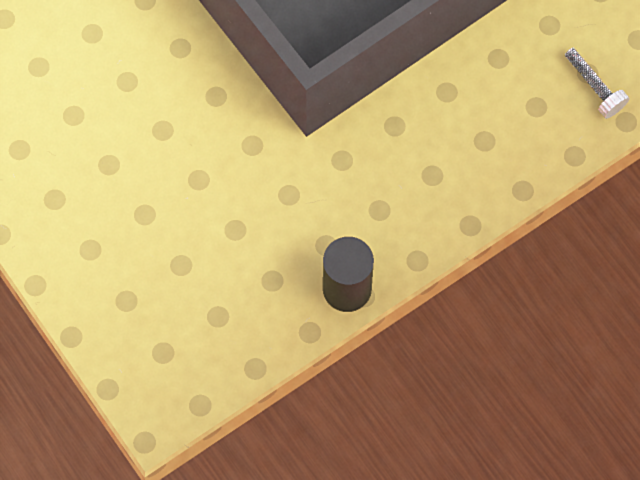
Estimate depth: the bolt at (598, 86). Tell me briefly. The bolt at (598, 86) appears at a camera distance of 1.6m.
how far away is the cylinder at (347, 274) from the camera in this shot
Answer in a sentence. The range from the camera to the cylinder at (347, 274) is 1.5m.
Please identify which of the point at (208, 203) and the point at (627, 208) is nearest the camera. Answer in a sentence. In this photo, of the point at (208, 203) and the point at (627, 208), the one closer to the camera is the point at (208, 203).
What is the depth value of the point at (262, 55)? Tell me briefly. The point at (262, 55) appears at a camera distance of 1.5m.
What is the depth value of the point at (332, 153)? Tell me briefly. The point at (332, 153) is at a depth of 1.6m.
Quick one: depth of the point at (50, 145)? Answer in a sentence. From the viewpoint of this photo, the point at (50, 145) is 1.6m away.
quick check: the point at (50, 454) or the point at (296, 90) closer to cam? Answer in a sentence. In the comparison between the point at (50, 454) and the point at (296, 90), the closer to the camera is the point at (296, 90).
Please determine how far apart the cylinder at (347, 274) and the bolt at (598, 86) are. Answer in a sentence. Going straight from the cylinder at (347, 274) to the bolt at (598, 86) covers 0.2m.
